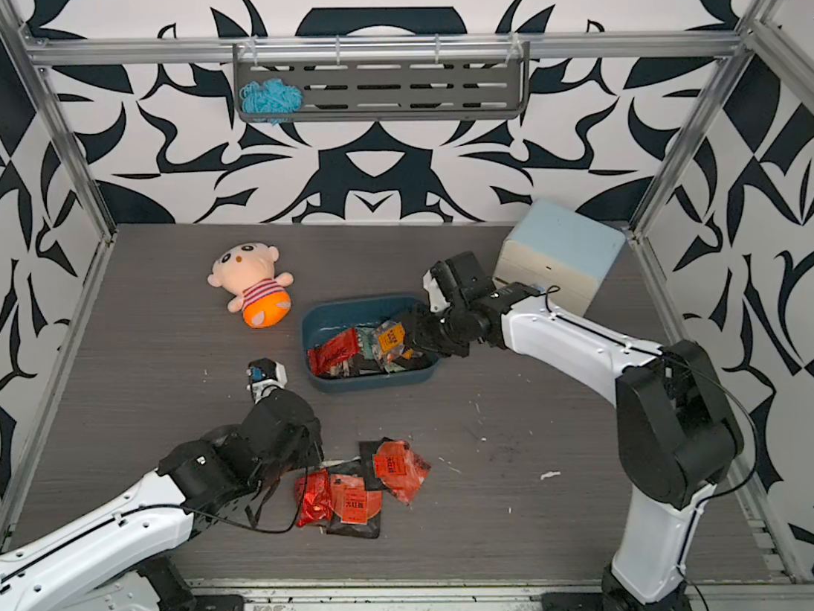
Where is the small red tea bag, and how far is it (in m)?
(331, 358), 0.984 m
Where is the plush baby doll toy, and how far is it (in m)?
(247, 269), 1.047 m
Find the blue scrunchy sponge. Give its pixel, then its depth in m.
(270, 97), 0.920 m
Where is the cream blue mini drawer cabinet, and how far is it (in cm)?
(573, 252), 100.7 cm
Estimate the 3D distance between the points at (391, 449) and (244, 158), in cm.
63.5
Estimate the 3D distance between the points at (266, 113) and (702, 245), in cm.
84.2
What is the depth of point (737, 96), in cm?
98.1
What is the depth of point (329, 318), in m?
1.025
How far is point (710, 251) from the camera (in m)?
1.036
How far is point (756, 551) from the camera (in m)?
0.823
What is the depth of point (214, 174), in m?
1.167
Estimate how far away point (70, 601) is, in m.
0.461
